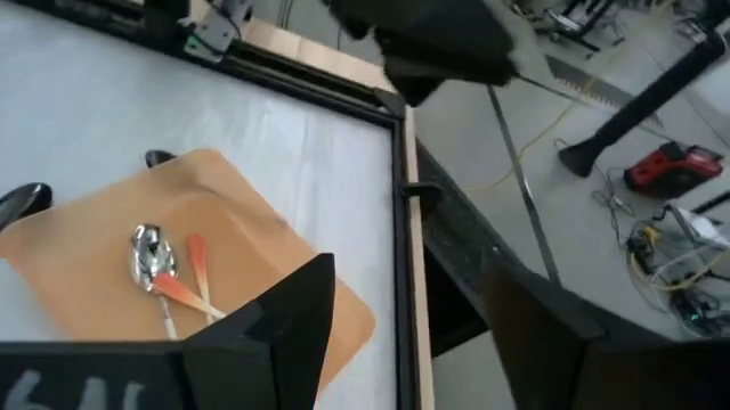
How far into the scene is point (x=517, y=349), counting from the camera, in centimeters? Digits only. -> 8.5
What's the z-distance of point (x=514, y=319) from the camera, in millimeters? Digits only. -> 85
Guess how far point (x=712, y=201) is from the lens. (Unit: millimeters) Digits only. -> 2641
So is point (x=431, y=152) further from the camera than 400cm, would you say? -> No.
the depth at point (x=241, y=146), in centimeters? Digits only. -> 49.2
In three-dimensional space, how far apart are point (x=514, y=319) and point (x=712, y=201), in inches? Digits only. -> 139.0
